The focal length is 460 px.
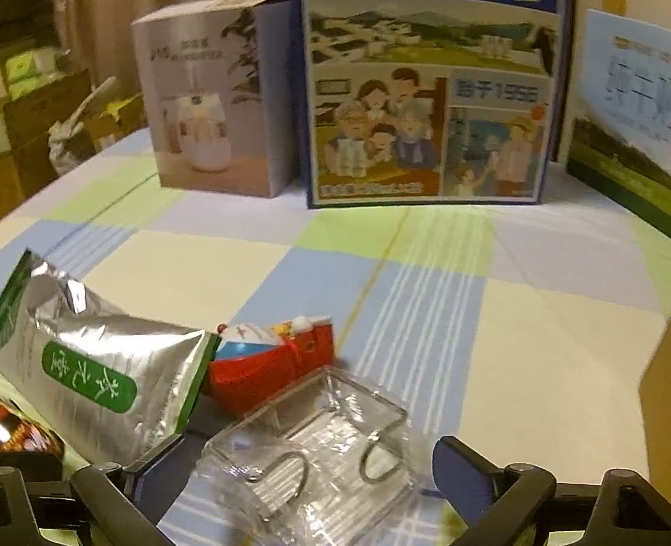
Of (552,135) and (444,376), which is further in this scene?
(552,135)

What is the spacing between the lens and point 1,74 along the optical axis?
1.111 meters

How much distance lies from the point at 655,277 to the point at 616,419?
177mm

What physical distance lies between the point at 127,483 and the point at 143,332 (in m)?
0.133

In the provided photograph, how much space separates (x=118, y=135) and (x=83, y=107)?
6.49 inches

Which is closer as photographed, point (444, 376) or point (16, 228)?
point (444, 376)

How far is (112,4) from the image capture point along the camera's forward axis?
1336mm

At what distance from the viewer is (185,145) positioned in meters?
0.415

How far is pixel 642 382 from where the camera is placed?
8.69 inches

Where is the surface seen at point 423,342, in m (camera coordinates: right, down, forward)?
(0.051, 0.039, 0.262)

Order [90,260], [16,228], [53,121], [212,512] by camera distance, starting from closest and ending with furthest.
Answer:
1. [212,512]
2. [90,260]
3. [16,228]
4. [53,121]

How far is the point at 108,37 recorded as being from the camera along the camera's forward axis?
4.621 feet

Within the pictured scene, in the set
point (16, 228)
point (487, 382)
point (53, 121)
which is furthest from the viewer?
point (53, 121)

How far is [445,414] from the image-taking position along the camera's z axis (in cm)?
21.8

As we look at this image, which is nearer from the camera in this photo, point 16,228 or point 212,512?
point 212,512

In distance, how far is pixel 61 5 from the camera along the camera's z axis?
1390 millimetres

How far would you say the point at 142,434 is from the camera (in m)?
0.185

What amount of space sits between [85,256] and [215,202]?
13.1cm

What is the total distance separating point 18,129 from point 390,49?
0.981 meters

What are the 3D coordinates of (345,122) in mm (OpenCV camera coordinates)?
(9, -121, 358)

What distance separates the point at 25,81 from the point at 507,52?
1350 mm

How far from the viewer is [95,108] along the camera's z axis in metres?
0.988

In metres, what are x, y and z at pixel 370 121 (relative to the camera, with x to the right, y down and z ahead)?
(0.028, -0.122, 0.359)
